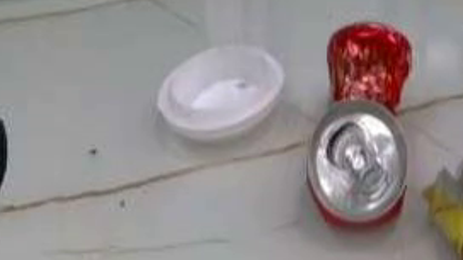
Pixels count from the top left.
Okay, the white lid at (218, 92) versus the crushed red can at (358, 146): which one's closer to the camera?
The crushed red can
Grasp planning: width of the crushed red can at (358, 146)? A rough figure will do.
43 mm
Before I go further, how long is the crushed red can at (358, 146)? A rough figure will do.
117 mm
